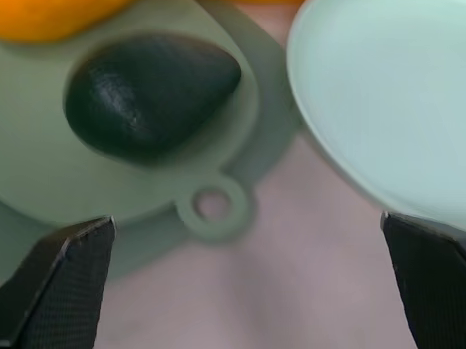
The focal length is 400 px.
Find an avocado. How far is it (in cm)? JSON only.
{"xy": [147, 94], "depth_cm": 16.9}
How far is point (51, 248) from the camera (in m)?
0.073
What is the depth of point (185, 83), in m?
0.180
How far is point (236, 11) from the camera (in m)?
0.255
